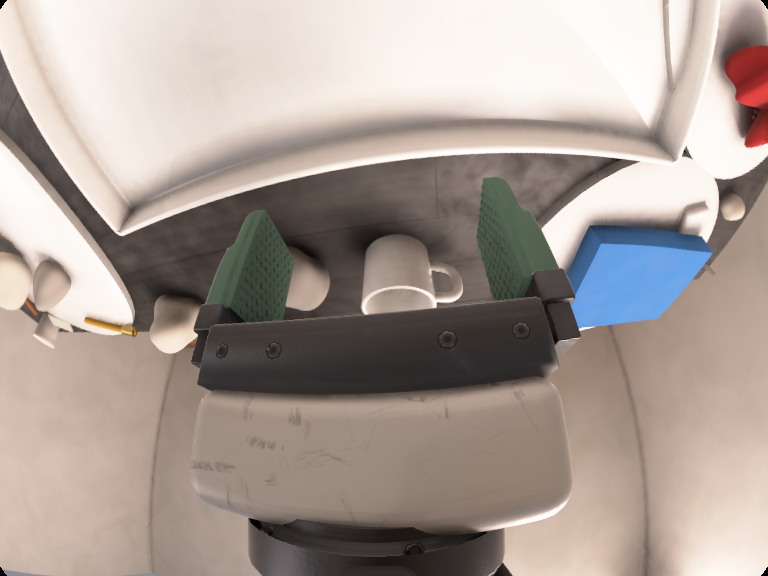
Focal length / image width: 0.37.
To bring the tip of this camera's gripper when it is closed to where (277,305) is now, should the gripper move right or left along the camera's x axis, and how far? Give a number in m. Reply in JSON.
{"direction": "left", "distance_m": 0.045}

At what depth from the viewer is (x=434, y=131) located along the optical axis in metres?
0.201

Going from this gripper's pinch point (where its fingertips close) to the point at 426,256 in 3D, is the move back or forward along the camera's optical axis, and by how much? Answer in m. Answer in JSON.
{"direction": "forward", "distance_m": 0.190}

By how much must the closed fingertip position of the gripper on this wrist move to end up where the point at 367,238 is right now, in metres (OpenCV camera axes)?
(-0.015, -0.026, 0.196)

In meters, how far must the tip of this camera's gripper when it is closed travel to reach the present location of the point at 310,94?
0.141

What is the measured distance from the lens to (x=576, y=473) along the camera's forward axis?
4.741 ft

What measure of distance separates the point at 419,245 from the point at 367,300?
86mm

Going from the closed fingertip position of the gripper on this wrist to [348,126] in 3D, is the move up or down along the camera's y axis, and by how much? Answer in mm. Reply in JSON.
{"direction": "up", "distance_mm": 101}

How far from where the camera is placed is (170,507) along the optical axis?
5.253 feet

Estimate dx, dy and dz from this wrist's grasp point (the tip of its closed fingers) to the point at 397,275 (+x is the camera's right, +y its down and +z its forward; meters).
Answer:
(0.017, 0.018, 0.151)

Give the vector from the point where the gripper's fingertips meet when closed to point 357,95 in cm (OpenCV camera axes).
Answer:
(-1.7, -11.7, 5.6)

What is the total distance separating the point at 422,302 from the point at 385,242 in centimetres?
8.2

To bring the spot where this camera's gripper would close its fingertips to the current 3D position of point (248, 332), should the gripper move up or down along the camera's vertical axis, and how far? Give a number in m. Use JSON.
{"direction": "down", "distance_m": 0.043}

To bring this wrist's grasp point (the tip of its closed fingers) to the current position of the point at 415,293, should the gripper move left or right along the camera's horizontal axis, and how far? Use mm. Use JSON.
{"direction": "right", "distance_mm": 42}

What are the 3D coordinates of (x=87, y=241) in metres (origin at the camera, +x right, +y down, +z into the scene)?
(-0.465, -0.073, 0.270)

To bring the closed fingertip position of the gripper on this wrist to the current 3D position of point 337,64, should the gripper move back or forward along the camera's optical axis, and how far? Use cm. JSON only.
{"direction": "forward", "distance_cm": 3.4}

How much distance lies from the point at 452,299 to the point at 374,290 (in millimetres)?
90

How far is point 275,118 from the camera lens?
0.195 metres

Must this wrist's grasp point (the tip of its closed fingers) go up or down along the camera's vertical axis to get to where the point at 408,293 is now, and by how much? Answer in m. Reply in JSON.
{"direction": "down", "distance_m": 0.037}

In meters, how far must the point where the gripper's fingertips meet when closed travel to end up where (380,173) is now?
0.146
